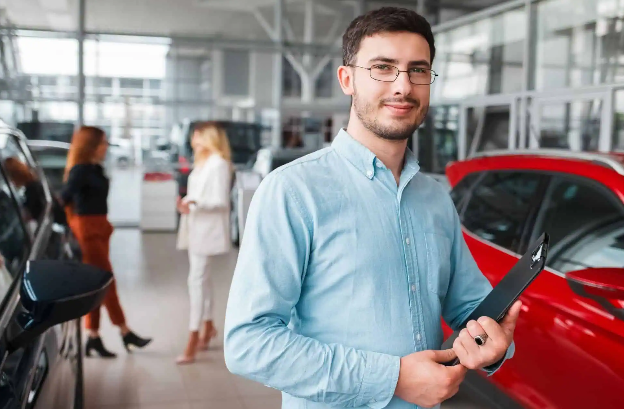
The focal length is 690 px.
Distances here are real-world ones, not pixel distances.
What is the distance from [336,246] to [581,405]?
1.70 m

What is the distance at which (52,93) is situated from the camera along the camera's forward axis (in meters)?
11.2

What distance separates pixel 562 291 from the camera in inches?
108

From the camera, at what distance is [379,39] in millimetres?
1371

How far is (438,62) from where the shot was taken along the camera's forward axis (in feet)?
36.2

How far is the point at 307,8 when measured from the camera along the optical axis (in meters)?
12.6

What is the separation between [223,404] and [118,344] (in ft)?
4.91

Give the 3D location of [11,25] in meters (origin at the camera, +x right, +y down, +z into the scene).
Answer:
(-4.78, -2.86, 11.01)

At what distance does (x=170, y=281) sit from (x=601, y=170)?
542 centimetres

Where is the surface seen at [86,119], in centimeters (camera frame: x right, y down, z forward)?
(-373, -140, 1144)

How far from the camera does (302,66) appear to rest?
41.0 ft

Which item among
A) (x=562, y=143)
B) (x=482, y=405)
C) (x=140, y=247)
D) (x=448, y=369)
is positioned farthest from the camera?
(x=140, y=247)

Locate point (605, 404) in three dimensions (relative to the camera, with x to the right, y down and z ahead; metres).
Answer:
(1.04, 0.71, 2.45)

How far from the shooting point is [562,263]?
288 centimetres

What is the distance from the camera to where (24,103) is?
11.1 meters

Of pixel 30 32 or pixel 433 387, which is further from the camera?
pixel 30 32

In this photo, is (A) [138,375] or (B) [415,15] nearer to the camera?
(B) [415,15]

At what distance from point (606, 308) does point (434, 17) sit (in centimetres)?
965

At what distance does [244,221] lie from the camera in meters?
9.94

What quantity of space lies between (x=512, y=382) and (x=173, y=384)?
2198 millimetres

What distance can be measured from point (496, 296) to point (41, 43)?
11.3 meters

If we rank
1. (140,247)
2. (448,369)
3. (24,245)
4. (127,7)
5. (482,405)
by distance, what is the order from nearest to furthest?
(448,369), (24,245), (482,405), (140,247), (127,7)

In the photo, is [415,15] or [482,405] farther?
[482,405]
